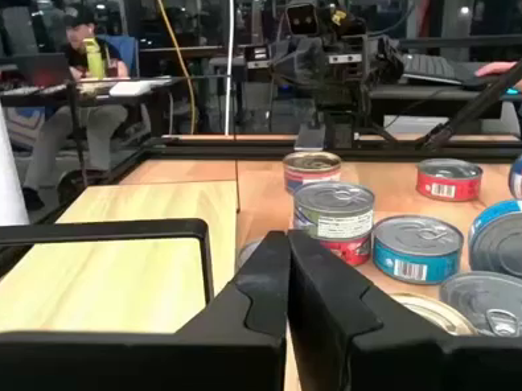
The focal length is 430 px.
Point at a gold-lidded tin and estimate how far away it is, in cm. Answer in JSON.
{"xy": [312, 167], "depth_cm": 61.0}
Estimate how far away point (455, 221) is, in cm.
51.9
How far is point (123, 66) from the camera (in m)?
2.400
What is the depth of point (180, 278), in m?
0.352
